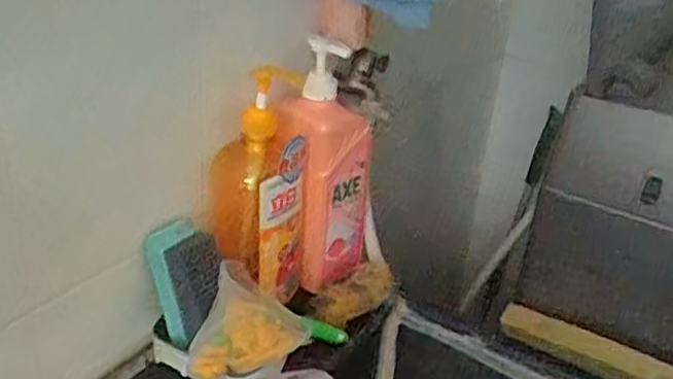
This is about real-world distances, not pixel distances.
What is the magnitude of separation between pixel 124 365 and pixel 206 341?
102 millimetres

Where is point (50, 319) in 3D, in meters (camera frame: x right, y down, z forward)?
(-0.259, 0.118, 0.639)

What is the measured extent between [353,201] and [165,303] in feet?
0.769

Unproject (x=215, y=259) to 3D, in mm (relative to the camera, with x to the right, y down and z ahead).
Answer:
(-114, 65, 664)

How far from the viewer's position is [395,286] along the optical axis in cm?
80.1

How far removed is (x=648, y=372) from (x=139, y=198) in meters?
0.571

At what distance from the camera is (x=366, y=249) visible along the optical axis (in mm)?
821

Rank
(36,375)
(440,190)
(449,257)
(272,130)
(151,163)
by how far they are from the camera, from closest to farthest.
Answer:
(36,375) → (272,130) → (151,163) → (440,190) → (449,257)

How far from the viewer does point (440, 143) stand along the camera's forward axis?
3.018 ft

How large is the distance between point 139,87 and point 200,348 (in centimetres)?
28.9

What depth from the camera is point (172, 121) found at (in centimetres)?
75.5

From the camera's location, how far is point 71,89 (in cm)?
77.2

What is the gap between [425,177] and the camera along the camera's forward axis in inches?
41.39

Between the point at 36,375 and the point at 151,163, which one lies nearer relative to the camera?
the point at 36,375

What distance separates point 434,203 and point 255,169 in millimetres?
446

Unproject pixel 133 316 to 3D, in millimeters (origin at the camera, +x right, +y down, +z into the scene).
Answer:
(-197, 123, 683)

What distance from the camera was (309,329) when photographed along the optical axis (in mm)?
718

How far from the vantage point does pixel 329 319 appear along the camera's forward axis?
779mm

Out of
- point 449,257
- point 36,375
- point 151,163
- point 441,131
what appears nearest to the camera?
point 36,375

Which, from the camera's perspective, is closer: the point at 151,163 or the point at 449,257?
the point at 151,163

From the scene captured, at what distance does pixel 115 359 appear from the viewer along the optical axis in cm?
67.6

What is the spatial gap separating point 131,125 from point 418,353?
16.80 inches

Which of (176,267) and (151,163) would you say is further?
(151,163)
